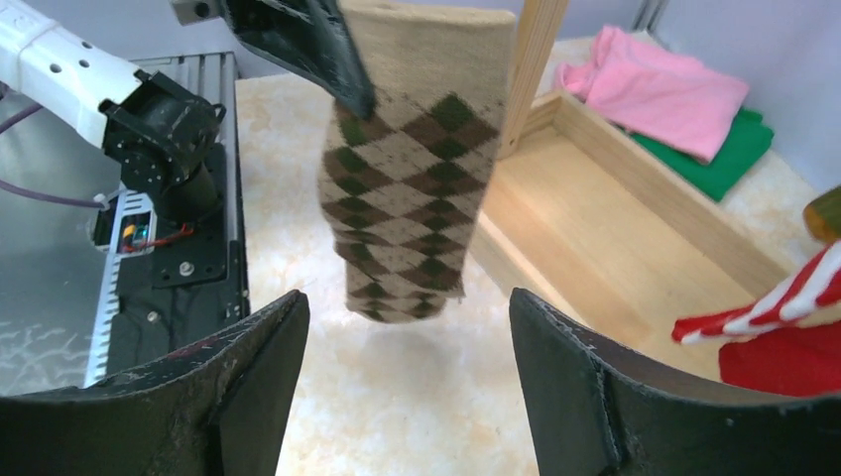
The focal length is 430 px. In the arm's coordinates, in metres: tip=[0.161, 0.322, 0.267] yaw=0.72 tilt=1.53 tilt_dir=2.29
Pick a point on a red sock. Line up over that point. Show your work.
Red sock: pixel (786, 362)
Going straight down, the gripper lands at: (388, 457)
Gap right in the image ≈ 0.172 m
Gap up in the image ≈ -0.002 m
Image right, in the arm's axes = (cos(yaw), sin(yaw)) = (cos(0.72), sin(0.72)) = (0.752, 0.659)
Image up, in the arm's axes = (-sin(yaw), cos(yaw)) = (-0.659, 0.752)
Move = gap right * image right + gap up * image up = 0.172 * (0.752, 0.659) + (-0.002) * (-0.659, 0.752) = (0.131, 0.112) m
New position = tip + move = (0.161, 0.322) + (0.131, 0.112) = (0.292, 0.434) m
Length of the move = sqrt(0.131^2 + 0.112^2) = 0.172 m
Already lined up (within 0.02 m)? 0.172 >= 0.02, so no
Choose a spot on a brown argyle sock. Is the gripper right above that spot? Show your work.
Brown argyle sock: pixel (407, 164)
Going straight down, the gripper lands at: (388, 457)
Gap right in the image ≈ -0.003 m
Gap up in the image ≈ 0.047 m
Image right, in the arm's axes = (cos(yaw), sin(yaw)) = (cos(0.72), sin(0.72)) = (0.752, 0.659)
Image up, in the arm's axes = (-sin(yaw), cos(yaw)) = (-0.659, 0.752)
Move = gap right * image right + gap up * image up = -0.003 * (0.752, 0.659) + 0.047 * (-0.659, 0.752) = (-0.033, 0.033) m
New position = tip + move = (0.161, 0.322) + (-0.033, 0.033) = (0.128, 0.355) m
Length of the move = sqrt((-0.033)^2 + 0.033^2) = 0.047 m
Lined up (within 0.02 m)? 0.047 >= 0.02, so no
